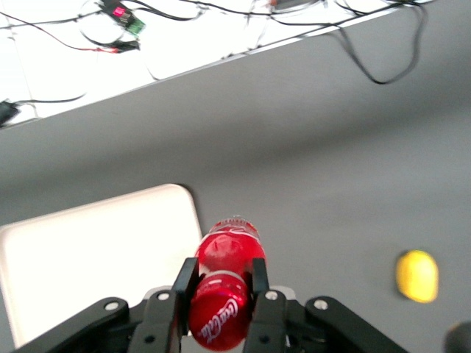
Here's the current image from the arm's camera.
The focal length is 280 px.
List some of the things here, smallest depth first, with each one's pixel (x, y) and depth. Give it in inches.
- yellow lemon: [417, 271], 17.7 in
- black cable: [111, 44], 19.9 in
- white tray: [54, 266], 20.0 in

